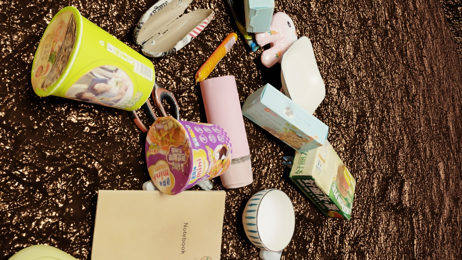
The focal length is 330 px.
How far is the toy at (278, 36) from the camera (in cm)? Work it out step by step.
Opposite edges: (294, 25), (260, 59)
Actual size ~ 11.0 cm
Size in pixels = sqrt((294 - 260)**2 + (59 - 25)**2) = 48 px
Distance from the camera = focal length * actual size / size in pixels = 330 * 11.0 / 48 = 75.6 cm
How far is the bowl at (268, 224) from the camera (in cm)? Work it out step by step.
Opposite edges: (270, 188), (270, 251)
Actual size ~ 12.2 cm
Size in pixels = 251 - 188 = 63 px
Distance from the camera = focal length * actual size / size in pixels = 330 * 12.2 / 63 = 63.9 cm
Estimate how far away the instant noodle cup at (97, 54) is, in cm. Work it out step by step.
Opposite edges: (42, 35), (142, 105)
Actual size ~ 15.9 cm
Size in pixels = sqrt((142 - 42)**2 + (105 - 35)**2) = 122 px
Distance from the camera = focal length * actual size / size in pixels = 330 * 15.9 / 122 = 43.0 cm
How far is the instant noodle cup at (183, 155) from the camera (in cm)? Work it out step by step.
Opposite edges: (144, 151), (231, 151)
Actual size ~ 13.2 cm
Size in pixels = 231 - 144 = 87 px
Distance from the camera = focal length * actual size / size in pixels = 330 * 13.2 / 87 = 50.1 cm
